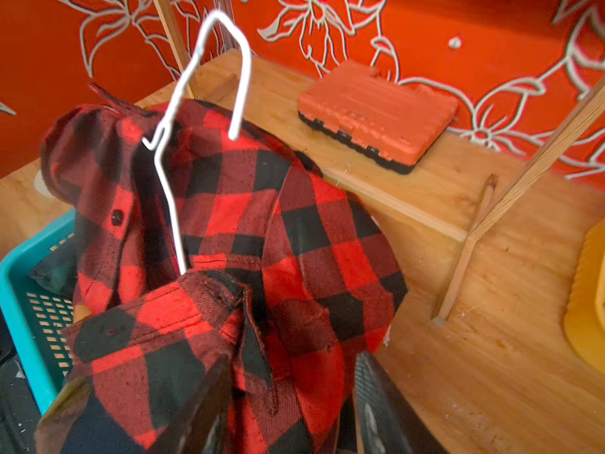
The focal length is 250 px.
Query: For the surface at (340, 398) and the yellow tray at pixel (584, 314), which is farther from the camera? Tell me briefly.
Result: The yellow tray at pixel (584, 314).
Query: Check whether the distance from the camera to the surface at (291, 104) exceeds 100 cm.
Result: no
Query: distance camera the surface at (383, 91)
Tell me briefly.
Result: Close to 51.8 cm.
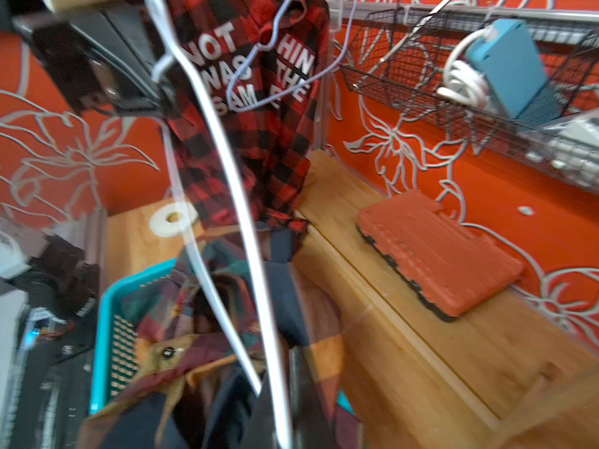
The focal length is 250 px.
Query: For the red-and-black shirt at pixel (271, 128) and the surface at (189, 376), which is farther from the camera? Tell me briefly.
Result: The red-and-black shirt at pixel (271, 128).
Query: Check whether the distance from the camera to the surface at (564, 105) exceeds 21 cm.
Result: yes
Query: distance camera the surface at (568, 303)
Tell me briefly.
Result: Close to 46.8 cm.
